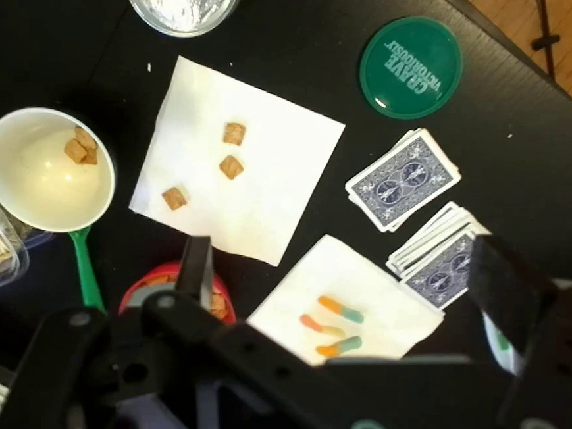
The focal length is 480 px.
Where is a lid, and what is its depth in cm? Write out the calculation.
Location: (411, 68)
Opposite edges: (359, 68), (462, 68)
Span in pixels = 462 - 359 = 103 px
Real span ~ 8.9 cm
Distance = focal length * real span / span in pixels = 480 * 8.9 / 103 = 41.5 cm
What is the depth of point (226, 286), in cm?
53.6
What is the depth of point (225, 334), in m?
0.09
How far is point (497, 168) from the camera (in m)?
0.46
